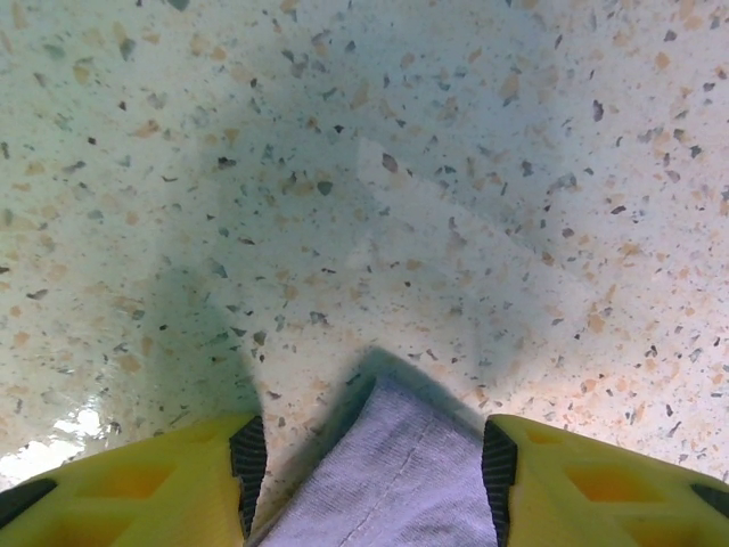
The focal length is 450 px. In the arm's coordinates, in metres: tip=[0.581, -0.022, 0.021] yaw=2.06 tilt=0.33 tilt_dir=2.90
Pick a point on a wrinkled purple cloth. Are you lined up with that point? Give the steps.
Wrinkled purple cloth: at (401, 483)
Going straight down, the gripper lands at: (368, 431)
Error right in the image ≈ 0.008 m
Error up in the image ≈ -0.015 m
Image right, in the arm's axes = (cos(yaw), sin(yaw)) = (cos(2.06), sin(2.06)) = (-0.470, 0.883)
Image up, in the arm's axes = (-sin(yaw), cos(yaw)) = (-0.883, -0.470)
Move = error right × image right + error up × image up = 0.008 × (-0.470, 0.883) + (-0.015) × (-0.883, -0.470) = (0.009, 0.014) m
New position = tip + move = (0.581, -0.022) + (0.009, 0.014) = (0.590, -0.008) m
Length of the move = √(0.009² + 0.014²) = 0.017 m
Lined up (within 0.02 m)? 0.017 < 0.02, so yes
